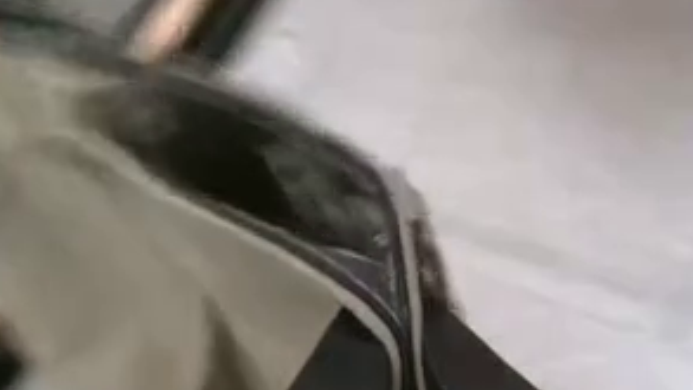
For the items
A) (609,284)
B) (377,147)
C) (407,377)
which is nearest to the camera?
(407,377)

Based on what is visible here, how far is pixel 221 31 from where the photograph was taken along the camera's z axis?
2.229ft

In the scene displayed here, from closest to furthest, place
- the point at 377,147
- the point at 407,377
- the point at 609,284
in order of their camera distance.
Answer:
the point at 407,377, the point at 609,284, the point at 377,147

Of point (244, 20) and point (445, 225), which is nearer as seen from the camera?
point (445, 225)

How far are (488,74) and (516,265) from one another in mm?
138

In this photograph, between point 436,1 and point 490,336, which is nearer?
point 490,336

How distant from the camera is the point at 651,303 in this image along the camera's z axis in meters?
0.353

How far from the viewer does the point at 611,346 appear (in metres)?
0.353

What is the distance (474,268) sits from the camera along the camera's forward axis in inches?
16.52

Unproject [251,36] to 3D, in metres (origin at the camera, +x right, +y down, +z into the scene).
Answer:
(-0.084, -0.139, 0.669)

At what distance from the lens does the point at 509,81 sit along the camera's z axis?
1.538 ft

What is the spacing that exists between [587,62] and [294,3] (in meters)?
0.296

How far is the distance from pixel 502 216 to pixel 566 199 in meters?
0.037

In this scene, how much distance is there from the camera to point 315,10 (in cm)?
63.1

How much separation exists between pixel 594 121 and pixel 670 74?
44 millimetres

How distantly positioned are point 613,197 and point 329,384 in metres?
0.342

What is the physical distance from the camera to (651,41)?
0.423 meters

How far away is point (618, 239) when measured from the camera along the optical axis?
378 millimetres

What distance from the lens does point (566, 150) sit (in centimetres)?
42.1

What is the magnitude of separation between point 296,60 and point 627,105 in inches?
11.13

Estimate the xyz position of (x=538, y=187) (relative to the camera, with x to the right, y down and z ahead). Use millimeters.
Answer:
(105, -4, 421)

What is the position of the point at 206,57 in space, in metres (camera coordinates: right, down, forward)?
(-0.125, -0.123, 0.680)
